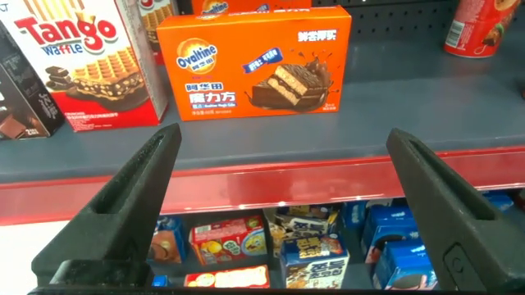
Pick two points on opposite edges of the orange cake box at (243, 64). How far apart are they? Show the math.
Real size ~ 17.3 cm
Opposite edges: (167, 69), (345, 58)
Size in pixels = sqrt((345 - 167)**2 + (69 - 58)**2) = 178 px
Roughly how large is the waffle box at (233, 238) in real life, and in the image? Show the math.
Real size ~ 15.4 cm
Opposite edges: (192, 247), (263, 233)
Size in pixels = sqrt((263 - 192)**2 + (247 - 233)**2) = 72 px
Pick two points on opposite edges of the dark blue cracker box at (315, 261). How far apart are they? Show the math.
Real size ~ 11.4 cm
Opposite edges: (280, 261), (348, 261)
Size in pixels = 348 - 280 = 68 px
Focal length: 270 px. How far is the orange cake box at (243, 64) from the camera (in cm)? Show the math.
Distance from the camera = focal length * real size / size in pixels = 270 * 17.3 / 178 = 26.2 cm
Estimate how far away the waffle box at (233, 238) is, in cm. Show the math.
Distance from the camera = focal length * real size / size in pixels = 270 * 15.4 / 72 = 57.8 cm
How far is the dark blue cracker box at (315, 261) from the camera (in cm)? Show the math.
Distance from the camera = focal length * real size / size in pixels = 270 * 11.4 / 68 = 45.3 cm
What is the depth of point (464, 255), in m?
0.075
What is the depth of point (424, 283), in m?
0.495
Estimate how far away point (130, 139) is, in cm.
28.3
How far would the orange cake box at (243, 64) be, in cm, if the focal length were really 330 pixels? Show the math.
Distance from the camera = focal length * real size / size in pixels = 330 * 17.3 / 178 = 32.1 cm
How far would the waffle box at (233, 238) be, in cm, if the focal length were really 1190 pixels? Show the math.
Distance from the camera = focal length * real size / size in pixels = 1190 * 15.4 / 72 = 254.5 cm
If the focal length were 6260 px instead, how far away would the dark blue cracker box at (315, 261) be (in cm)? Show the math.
Distance from the camera = focal length * real size / size in pixels = 6260 * 11.4 / 68 = 1049.5 cm
